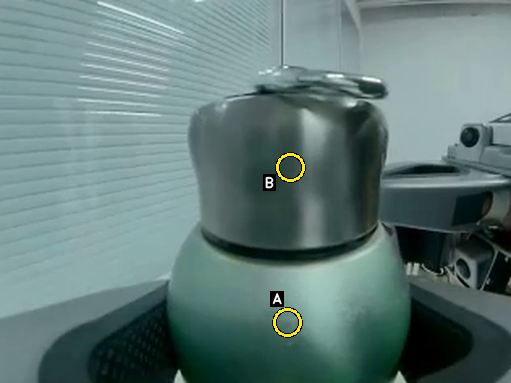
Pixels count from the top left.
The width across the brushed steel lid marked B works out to 6.2 centimeters.
